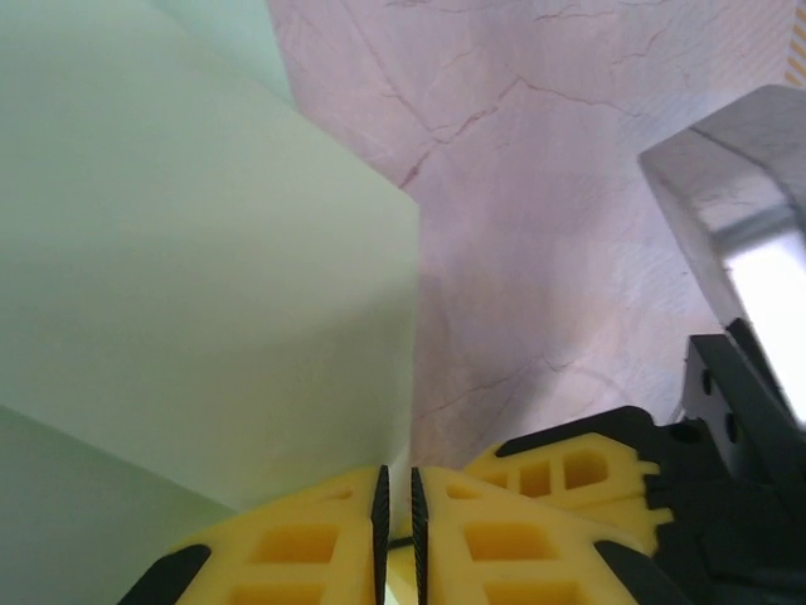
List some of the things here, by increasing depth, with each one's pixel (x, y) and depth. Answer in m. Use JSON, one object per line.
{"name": "light green paper", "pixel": [242, 32], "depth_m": 0.071}
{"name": "light green paper", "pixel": [204, 291], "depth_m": 0.073}

